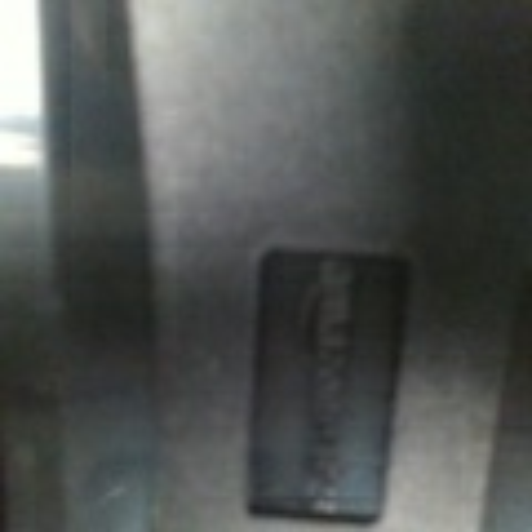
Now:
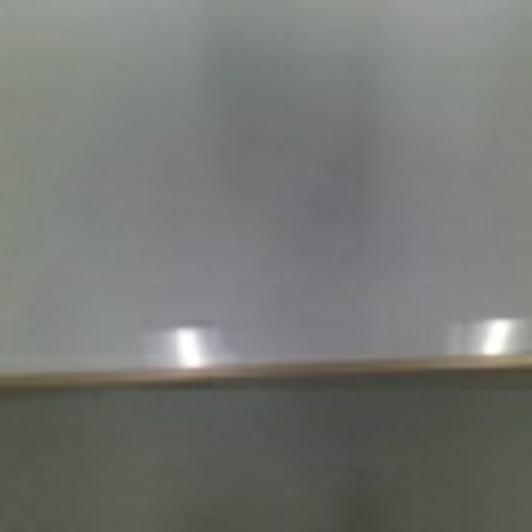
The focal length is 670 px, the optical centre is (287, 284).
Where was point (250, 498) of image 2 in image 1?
out of view
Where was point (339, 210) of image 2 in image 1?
out of view
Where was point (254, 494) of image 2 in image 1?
out of view
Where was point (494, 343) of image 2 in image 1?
out of view
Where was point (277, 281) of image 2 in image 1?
out of view
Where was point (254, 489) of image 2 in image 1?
out of view
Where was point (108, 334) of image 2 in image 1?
out of view
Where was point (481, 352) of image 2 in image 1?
out of view
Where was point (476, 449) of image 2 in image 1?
out of view
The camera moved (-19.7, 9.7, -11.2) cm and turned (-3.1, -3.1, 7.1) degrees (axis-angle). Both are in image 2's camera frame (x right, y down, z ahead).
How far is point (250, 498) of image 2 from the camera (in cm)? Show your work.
Same point in image 1: out of view, so can't triangulate
Depth ≈ 34.5 cm
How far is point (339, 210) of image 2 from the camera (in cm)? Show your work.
Same point in image 1: out of view, so can't triangulate
Depth ≈ 26.9 cm
